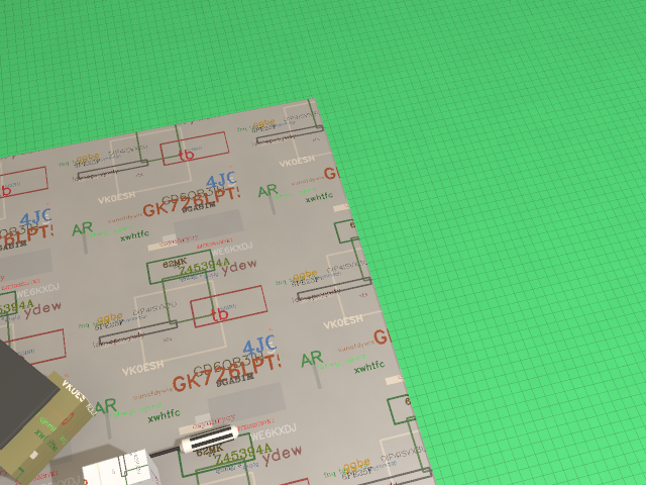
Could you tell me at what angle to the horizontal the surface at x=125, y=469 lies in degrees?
0°
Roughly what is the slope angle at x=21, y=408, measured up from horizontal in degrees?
10°
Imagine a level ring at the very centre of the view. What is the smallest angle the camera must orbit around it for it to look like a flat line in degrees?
61°
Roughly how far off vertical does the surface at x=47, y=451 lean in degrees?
0°
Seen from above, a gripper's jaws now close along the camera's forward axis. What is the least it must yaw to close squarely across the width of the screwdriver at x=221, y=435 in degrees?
17°
